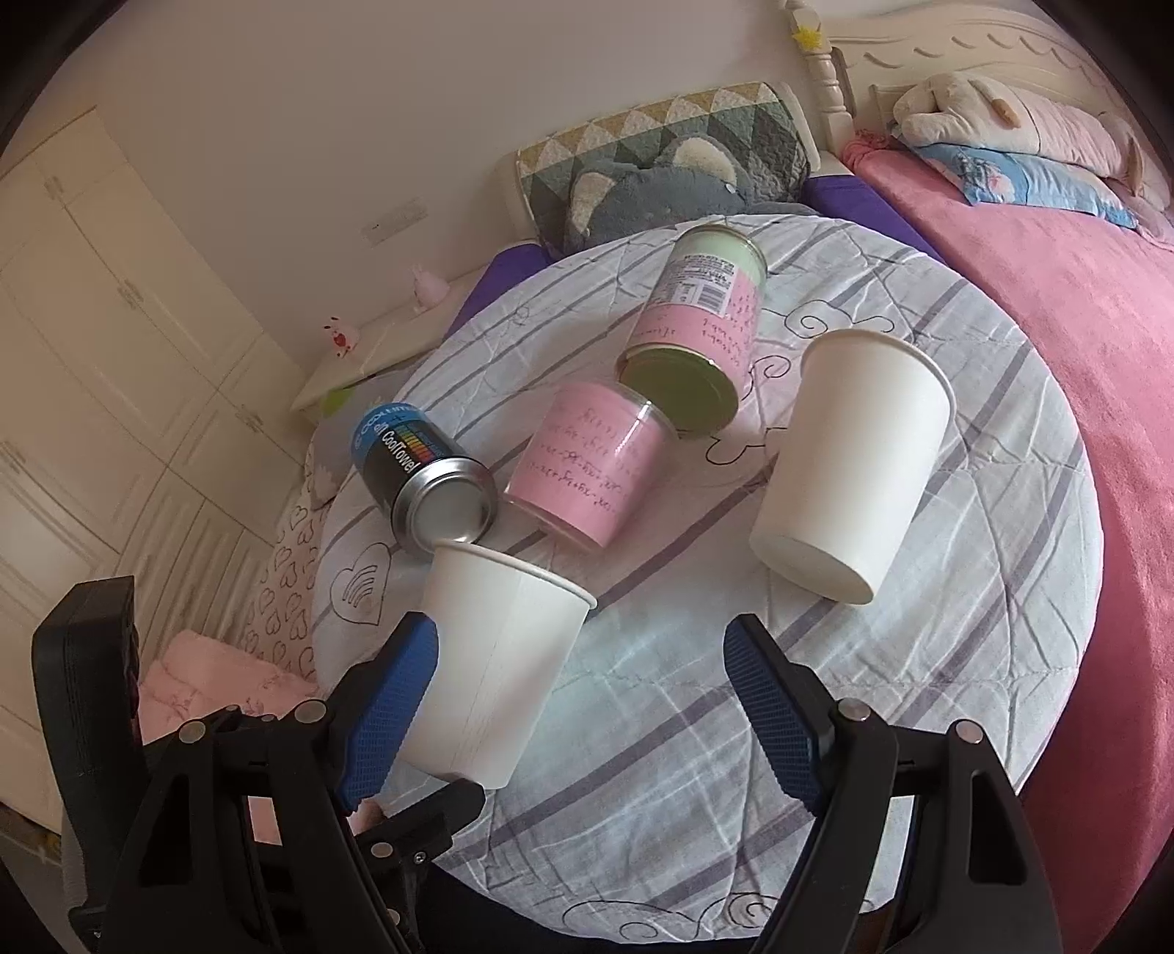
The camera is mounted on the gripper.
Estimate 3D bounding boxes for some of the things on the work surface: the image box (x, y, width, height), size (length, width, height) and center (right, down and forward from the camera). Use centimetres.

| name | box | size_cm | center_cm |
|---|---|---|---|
| white paper cup | [750, 329, 205, 275] | [8.7, 6.2, 6.8] | [10.3, -0.1, 14.9] |
| pink plastic cup | [504, 382, 173, 167] | [7.1, 4.5, 5.6] | [0.4, -0.1, 21.3] |

